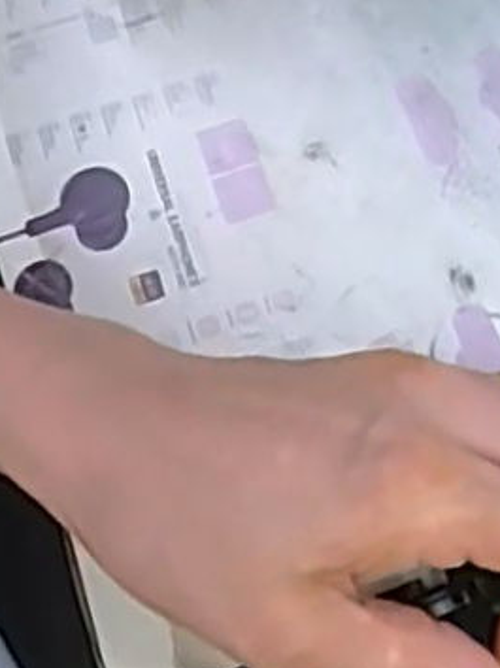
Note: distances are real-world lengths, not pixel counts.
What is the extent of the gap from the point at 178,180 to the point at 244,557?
17.3 cm

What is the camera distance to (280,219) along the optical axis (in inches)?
15.57

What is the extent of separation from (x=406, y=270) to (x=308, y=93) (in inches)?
2.93

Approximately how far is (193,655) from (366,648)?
97mm

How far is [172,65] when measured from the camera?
1.346 feet

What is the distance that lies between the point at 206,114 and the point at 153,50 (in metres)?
0.034

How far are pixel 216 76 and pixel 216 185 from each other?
42 mm

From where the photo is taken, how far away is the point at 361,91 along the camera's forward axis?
1.322ft

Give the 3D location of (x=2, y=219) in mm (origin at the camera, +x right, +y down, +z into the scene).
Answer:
(-85, -40, 399)

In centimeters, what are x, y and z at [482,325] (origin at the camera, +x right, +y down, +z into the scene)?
(7.7, -0.3, 38.1)

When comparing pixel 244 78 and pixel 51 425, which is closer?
pixel 51 425

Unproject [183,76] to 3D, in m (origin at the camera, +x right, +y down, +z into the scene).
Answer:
(-0.024, -0.093, 0.408)

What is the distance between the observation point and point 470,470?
0.852ft

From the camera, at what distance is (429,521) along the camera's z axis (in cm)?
25.2

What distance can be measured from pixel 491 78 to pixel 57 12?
163 millimetres

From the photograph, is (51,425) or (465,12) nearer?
(51,425)

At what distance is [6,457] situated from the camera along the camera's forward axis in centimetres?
28.2

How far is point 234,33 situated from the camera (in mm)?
412

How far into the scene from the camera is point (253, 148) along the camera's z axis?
0.402 metres

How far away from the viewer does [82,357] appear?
296mm
